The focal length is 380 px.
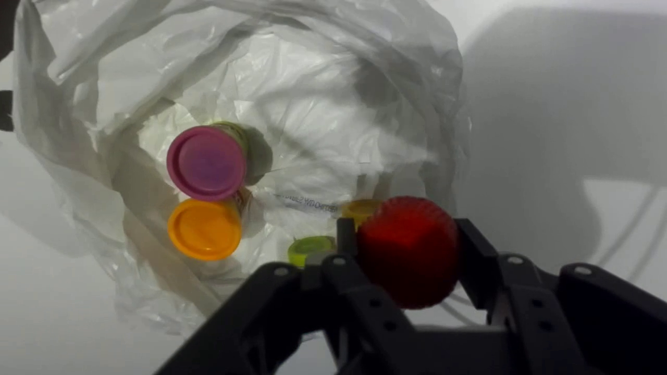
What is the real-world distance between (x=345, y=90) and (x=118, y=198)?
0.569ft

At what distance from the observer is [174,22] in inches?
8.89

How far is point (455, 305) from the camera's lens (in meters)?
0.39

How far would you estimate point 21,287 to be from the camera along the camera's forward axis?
1.181 feet

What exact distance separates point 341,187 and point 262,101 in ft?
0.30

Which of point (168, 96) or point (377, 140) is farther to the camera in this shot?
point (377, 140)

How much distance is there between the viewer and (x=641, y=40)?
28.0 cm

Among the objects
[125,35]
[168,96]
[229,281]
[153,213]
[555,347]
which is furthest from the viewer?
[229,281]

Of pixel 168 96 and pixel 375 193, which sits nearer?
pixel 168 96

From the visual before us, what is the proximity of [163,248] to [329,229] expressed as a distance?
13.0 cm

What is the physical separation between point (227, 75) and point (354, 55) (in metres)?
0.09

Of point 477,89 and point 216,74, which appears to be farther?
point 477,89

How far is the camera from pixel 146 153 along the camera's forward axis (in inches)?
11.52

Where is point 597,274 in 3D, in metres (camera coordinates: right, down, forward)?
(0.080, 0.026, 0.116)

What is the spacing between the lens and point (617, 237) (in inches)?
13.96

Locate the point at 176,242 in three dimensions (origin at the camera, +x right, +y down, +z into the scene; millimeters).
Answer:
(-113, 38, 272)

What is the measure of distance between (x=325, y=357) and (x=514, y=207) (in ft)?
0.81

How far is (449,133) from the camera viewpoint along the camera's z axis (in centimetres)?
24.0

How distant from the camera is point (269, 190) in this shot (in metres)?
0.32

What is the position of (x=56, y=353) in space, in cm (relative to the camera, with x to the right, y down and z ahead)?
(-29.1, 17.2, 40.0)

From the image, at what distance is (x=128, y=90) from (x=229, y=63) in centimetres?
6.7

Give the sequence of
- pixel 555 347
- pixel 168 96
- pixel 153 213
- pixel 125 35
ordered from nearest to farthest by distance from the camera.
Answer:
1. pixel 555 347
2. pixel 125 35
3. pixel 168 96
4. pixel 153 213

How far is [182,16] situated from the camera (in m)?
0.22
